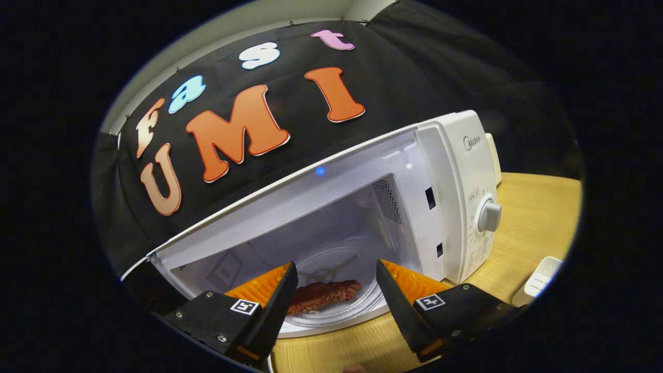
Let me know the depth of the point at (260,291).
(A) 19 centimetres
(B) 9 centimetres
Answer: (B)
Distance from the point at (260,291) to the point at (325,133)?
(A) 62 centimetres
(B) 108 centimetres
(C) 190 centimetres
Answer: (A)
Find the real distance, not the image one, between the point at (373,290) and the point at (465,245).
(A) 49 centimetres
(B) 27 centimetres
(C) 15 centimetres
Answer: (C)
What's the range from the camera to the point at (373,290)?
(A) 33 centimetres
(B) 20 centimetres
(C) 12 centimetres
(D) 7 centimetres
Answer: (B)
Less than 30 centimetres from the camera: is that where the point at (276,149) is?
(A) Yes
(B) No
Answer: (B)
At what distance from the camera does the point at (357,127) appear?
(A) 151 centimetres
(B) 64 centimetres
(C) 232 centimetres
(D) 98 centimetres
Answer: (B)
